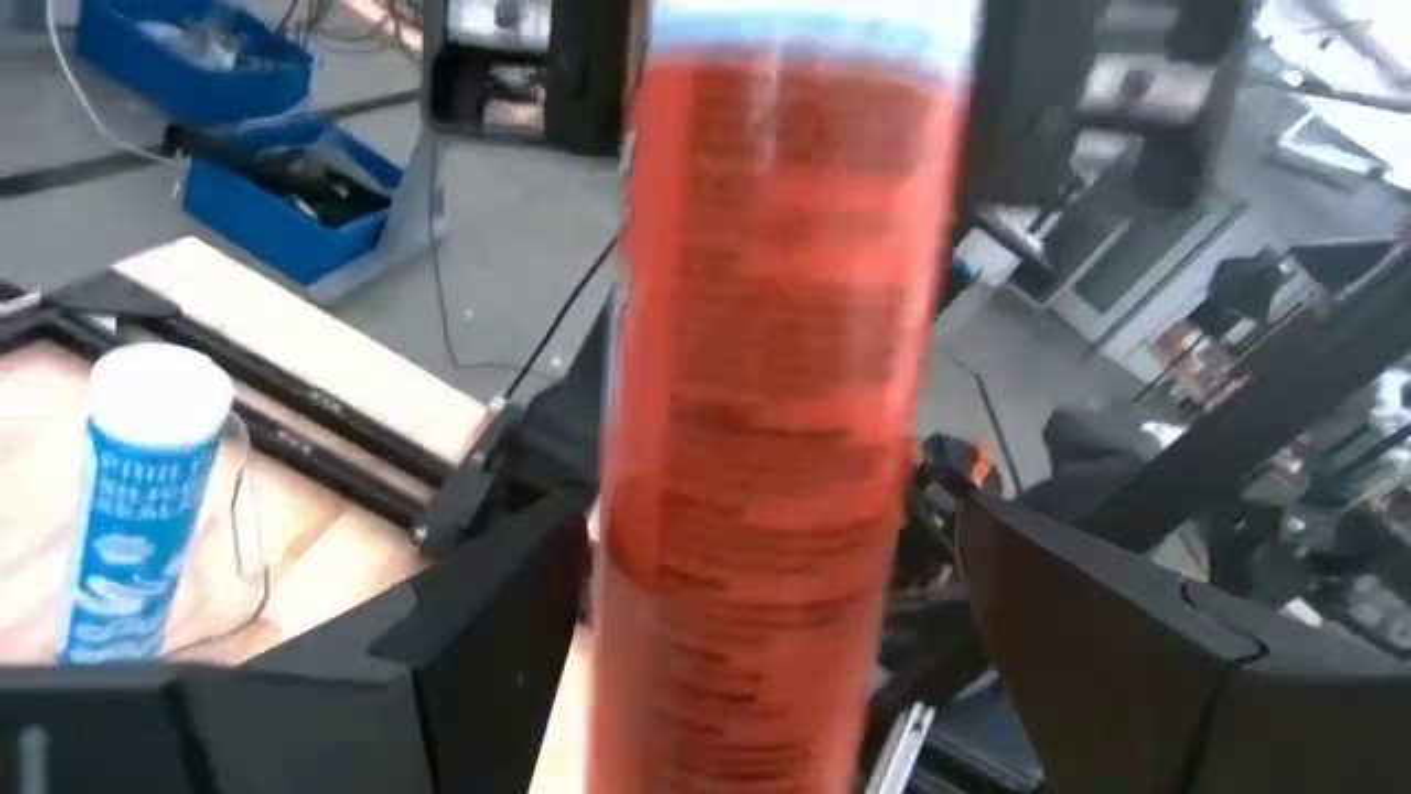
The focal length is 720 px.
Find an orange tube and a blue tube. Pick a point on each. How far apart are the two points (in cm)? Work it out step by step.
Orange tube: pixel (785, 398), depth ≈ 9.0 cm
Blue tube: pixel (135, 519), depth ≈ 31.1 cm
Offset in the image plane ≈ 26.8 cm
Depth offset = 31.1 − 9.0 = 22.1 cm
Total distance = √(offset in the image plane² + depth offset²) = √(26.8² + 22.1²) = 34.7 cm
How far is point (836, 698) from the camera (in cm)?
10.5
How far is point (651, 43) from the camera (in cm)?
8.7
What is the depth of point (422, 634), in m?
0.06
